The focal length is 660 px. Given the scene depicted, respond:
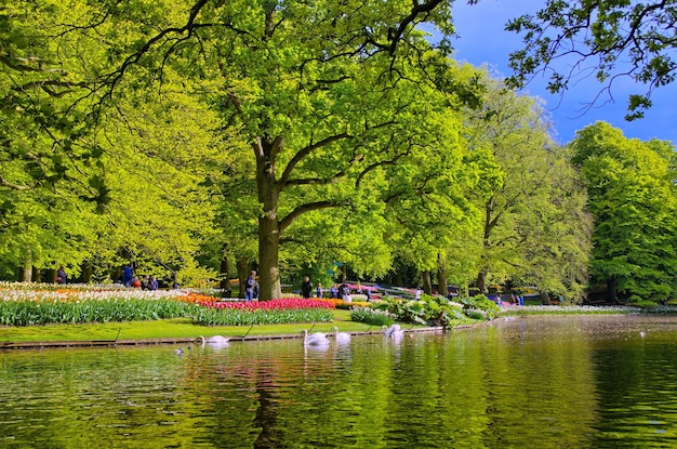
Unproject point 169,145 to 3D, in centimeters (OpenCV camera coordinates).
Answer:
(-621, -290, 2433)

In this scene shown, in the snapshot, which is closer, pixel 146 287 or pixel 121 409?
pixel 121 409

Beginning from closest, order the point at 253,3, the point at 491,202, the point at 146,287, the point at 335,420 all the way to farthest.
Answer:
the point at 335,420 < the point at 253,3 < the point at 146,287 < the point at 491,202

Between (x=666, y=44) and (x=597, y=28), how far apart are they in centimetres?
105

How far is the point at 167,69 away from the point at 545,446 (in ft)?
54.7

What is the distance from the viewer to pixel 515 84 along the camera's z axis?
1058 cm

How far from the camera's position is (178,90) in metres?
23.9

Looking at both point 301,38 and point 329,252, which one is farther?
point 329,252

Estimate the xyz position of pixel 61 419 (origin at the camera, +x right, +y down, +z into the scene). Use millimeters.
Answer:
(-3522, 2472, 8414)

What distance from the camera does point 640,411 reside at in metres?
9.05

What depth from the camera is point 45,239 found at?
80.2ft

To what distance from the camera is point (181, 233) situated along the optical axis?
97.1 ft

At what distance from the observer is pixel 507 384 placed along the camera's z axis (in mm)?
11516

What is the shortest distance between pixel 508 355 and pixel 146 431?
11.4 metres

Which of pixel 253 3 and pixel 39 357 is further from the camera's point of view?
pixel 253 3

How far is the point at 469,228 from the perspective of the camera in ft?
108

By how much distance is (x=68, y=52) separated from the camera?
17.7 metres

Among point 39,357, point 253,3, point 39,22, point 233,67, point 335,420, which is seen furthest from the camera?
point 253,3

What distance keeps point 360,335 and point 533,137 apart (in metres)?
31.1

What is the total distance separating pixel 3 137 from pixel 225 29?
4.96 m

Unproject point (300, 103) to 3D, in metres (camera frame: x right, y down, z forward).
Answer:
(-1.30, -4.09, 22.36)

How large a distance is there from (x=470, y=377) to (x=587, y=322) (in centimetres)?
2771

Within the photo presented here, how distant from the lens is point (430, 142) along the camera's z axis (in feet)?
91.5
